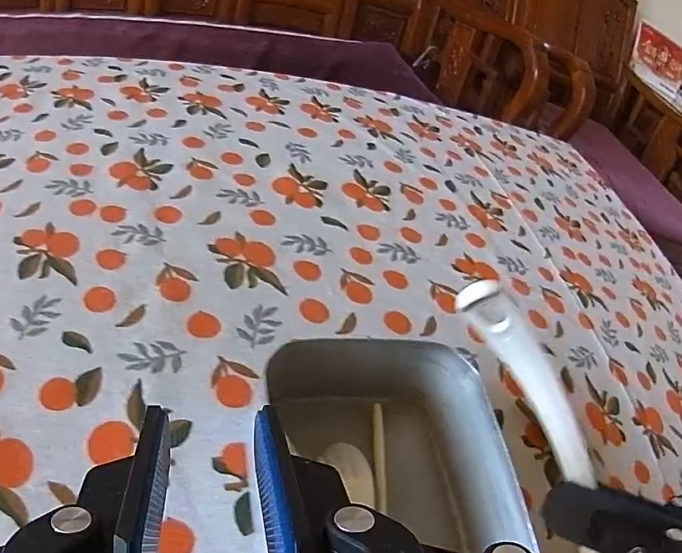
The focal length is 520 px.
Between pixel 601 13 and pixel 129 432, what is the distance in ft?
5.793

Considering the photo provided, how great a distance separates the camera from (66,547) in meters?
0.062

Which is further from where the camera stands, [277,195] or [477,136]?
[477,136]

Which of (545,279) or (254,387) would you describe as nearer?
(254,387)

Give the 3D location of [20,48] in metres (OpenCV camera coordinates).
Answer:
(-0.584, -0.455, 0.777)

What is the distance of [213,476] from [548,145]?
0.746 meters

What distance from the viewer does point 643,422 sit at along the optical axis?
38.1 centimetres

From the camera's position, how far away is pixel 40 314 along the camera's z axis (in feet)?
0.884

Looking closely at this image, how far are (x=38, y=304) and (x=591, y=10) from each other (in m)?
1.718

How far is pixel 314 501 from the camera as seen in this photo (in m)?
0.089

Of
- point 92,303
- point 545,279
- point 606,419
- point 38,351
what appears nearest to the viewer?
point 38,351

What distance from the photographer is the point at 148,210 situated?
36.7 centimetres

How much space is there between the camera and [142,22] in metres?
0.993

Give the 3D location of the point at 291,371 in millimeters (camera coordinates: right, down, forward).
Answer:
(-25, 49, 263)

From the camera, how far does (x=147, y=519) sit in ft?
0.250

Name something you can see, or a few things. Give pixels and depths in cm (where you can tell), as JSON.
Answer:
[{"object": "white cloth", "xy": [131, 227], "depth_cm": 34.8}, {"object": "pale spoon", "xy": [349, 466]}]

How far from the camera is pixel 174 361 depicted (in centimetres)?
28.0

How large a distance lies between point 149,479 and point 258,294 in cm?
25.6
